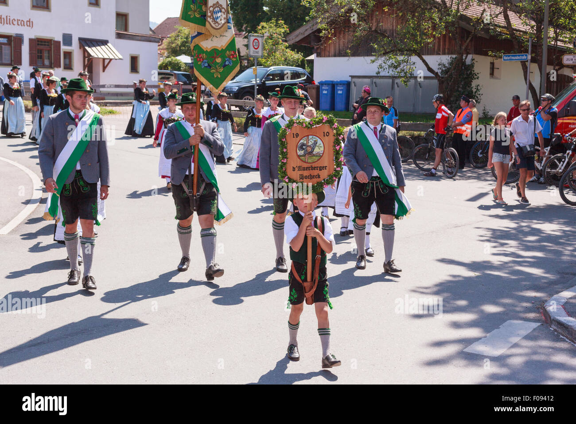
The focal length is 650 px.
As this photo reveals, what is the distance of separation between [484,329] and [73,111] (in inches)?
180

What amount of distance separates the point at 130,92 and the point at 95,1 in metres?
7.91

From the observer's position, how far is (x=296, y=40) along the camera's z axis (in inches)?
1203

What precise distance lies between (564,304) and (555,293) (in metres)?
0.64

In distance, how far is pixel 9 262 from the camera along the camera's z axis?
25.3 ft

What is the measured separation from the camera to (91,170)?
672 centimetres

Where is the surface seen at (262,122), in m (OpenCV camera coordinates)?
(-0.57, -2.02, 14.73)

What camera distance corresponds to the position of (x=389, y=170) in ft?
24.7

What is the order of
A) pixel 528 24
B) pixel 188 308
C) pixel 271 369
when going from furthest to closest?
pixel 528 24, pixel 188 308, pixel 271 369

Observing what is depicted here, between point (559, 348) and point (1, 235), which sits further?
point (1, 235)

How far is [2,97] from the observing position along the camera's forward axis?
27.8 m

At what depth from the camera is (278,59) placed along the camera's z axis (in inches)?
1421

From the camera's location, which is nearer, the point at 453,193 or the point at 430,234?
the point at 430,234

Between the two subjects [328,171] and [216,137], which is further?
[216,137]

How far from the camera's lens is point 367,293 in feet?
22.3

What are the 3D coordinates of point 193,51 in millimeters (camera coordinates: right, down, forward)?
(-1023, -1740, 7070)

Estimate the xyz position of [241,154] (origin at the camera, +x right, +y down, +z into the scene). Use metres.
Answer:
(-1.13, -1.41, 15.89)

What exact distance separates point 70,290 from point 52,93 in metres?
10.7

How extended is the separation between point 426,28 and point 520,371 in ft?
55.8

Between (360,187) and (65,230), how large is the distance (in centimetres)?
333

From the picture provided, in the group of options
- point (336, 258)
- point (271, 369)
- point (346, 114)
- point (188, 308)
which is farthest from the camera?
point (346, 114)

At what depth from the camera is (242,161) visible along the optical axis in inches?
623

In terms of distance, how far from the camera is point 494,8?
1139 inches
